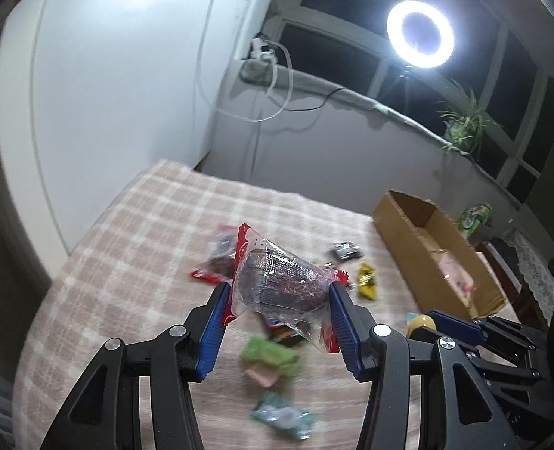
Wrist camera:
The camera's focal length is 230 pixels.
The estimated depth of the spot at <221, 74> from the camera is 52 cm.
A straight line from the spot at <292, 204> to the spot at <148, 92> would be 28 cm long.
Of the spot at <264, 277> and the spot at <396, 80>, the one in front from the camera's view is the spot at <264, 277>.
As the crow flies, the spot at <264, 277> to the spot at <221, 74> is 63 cm.
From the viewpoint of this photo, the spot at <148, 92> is 25 cm away.
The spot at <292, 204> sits 34 cm from the camera.
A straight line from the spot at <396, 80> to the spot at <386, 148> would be 26 cm long.
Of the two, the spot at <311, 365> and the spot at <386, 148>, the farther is the spot at <386, 148>.
